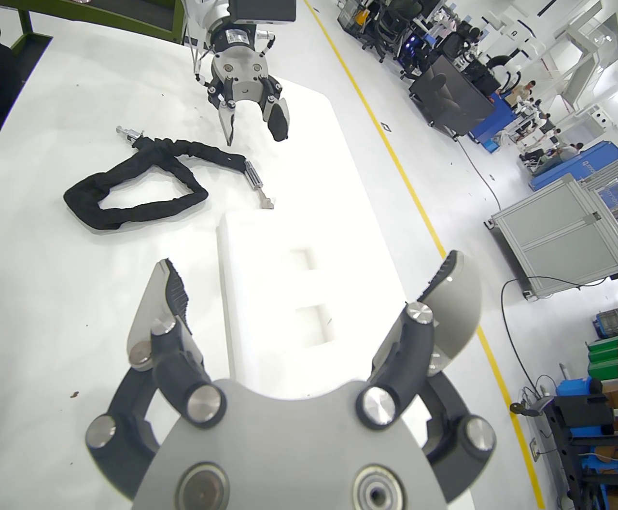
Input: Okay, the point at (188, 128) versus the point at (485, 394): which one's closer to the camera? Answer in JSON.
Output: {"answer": "point at (188, 128)"}
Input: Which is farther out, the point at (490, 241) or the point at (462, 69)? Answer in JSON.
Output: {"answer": "point at (462, 69)"}
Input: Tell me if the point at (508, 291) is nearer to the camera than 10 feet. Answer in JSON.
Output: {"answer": true}
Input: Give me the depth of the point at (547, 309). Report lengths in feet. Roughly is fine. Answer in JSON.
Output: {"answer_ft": 8}
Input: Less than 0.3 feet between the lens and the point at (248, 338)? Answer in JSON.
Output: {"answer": false}
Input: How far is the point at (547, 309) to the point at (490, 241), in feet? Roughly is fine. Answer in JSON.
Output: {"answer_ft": 4}
